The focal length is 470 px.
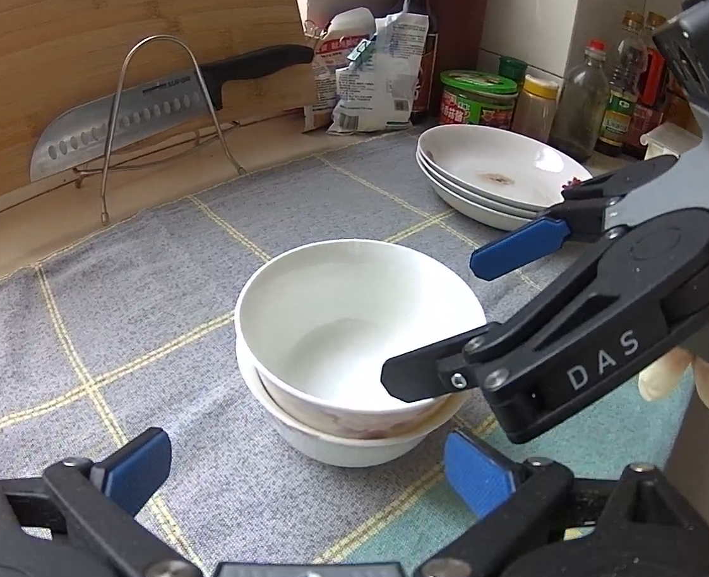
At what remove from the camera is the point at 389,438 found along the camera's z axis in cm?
17.4

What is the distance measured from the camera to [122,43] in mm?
333

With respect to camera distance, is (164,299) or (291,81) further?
(291,81)

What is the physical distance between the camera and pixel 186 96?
0.378 metres

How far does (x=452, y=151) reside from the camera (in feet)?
1.544

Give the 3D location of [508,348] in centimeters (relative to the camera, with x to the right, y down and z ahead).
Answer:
(4.3, 1.6, 12.5)

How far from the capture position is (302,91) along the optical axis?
47.1 centimetres

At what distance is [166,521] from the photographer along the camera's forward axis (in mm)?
180

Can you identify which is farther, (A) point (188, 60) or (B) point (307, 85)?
(B) point (307, 85)

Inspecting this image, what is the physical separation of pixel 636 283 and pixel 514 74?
0.582 metres

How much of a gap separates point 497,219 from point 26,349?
0.366 m

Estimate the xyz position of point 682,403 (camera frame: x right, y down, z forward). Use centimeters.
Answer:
(23.6, 7.5, 26.8)

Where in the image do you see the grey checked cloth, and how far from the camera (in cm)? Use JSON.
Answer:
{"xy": [74, 354], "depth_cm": 24.8}

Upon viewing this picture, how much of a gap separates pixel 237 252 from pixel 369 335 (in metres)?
0.144

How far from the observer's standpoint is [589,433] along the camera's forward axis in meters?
0.244

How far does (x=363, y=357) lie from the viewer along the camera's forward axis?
9.53 inches

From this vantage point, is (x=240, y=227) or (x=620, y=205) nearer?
(x=620, y=205)

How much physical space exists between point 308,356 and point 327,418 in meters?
0.067
